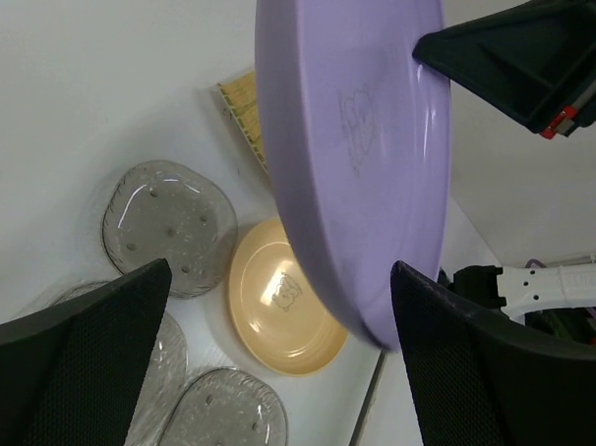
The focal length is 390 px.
How far is pixel x=516, y=333 from where the picture was taken?
Answer: ~0.081 m.
How far is the bowl near x=352, y=151 from where the picture was taken?
Answer: ~0.175 m.
How far is pixel x=506, y=207 from where the picture was taken?
Answer: ~0.816 m.
How far is pixel x=228, y=429 from where the picture was taken?
Answer: ~0.403 m.
